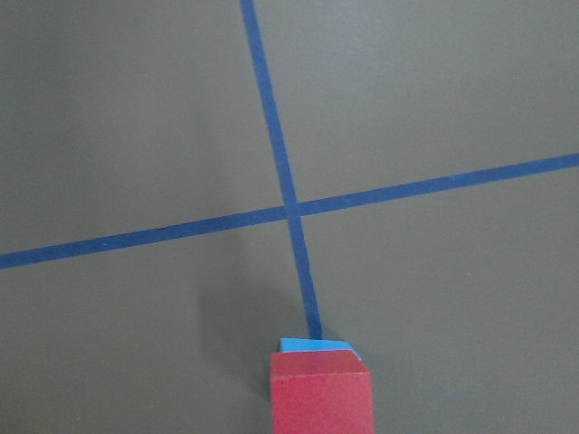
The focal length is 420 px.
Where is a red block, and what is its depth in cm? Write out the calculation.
Position in the image: (320, 388)
Opposite edges: (271, 392), (371, 392)
Span in pixels = 371 - 271 = 100 px
True span ≈ 5.0 cm
Distance from the camera = focal length * true span / span in pixels = 420 * 5.0 / 100 = 21.0 cm
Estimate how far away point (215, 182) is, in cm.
30.7
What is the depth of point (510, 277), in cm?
31.3
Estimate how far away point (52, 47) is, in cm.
30.7
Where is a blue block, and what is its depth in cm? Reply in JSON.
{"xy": [288, 344], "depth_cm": 29.0}
